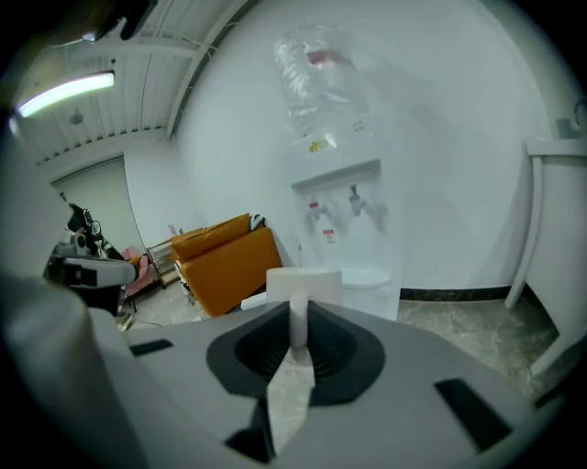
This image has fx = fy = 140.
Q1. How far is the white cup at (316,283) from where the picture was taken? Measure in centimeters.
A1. About 11.5 cm.

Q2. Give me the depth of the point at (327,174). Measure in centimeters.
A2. About 31.9 cm.

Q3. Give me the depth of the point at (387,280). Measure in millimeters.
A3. About 317 mm.

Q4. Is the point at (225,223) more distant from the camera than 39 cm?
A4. Yes.

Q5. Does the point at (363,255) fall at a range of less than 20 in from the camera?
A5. Yes.

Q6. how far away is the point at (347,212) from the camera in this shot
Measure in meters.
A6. About 0.350 m.

